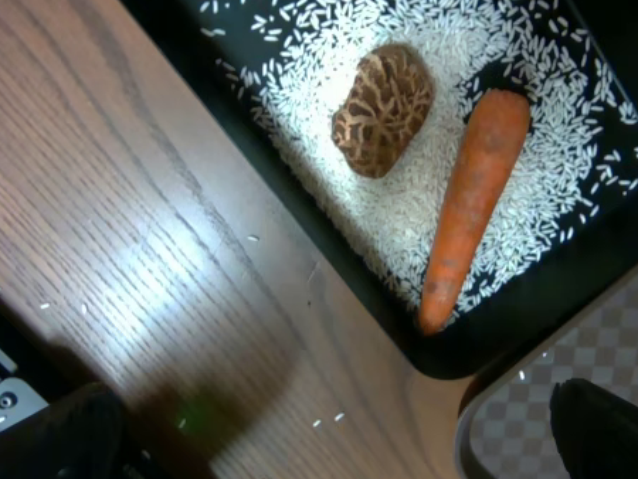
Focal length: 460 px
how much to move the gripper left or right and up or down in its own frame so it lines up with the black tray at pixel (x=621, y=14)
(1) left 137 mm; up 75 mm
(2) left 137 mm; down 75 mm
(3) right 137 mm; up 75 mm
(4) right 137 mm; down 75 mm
3
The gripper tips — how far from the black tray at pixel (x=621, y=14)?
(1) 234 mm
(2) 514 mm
1
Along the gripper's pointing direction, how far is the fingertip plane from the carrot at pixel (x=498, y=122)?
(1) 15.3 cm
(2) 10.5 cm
1
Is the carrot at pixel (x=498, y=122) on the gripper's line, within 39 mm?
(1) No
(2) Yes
1
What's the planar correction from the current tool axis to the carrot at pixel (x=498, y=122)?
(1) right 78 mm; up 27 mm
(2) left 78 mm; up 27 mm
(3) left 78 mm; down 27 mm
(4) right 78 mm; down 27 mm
1
